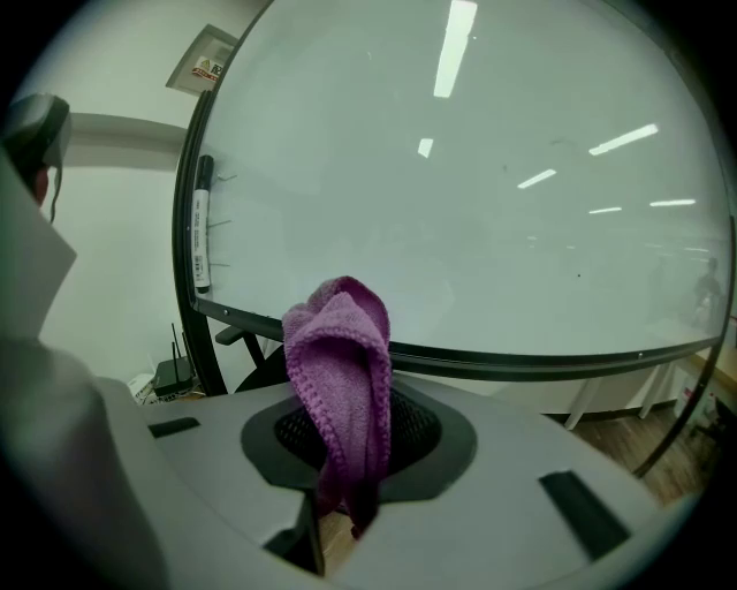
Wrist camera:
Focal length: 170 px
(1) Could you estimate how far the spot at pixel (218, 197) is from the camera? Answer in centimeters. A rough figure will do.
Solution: Looks like 13 cm.
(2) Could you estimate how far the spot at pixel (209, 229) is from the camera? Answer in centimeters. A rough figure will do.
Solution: Looks like 14 cm.
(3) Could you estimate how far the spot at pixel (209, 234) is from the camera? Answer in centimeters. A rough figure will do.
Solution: Looks like 14 cm.
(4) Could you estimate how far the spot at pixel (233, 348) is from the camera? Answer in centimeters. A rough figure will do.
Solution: Looks like 74 cm.
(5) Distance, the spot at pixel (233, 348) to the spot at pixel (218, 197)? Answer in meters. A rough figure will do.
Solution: Around 0.91 m, point to point.
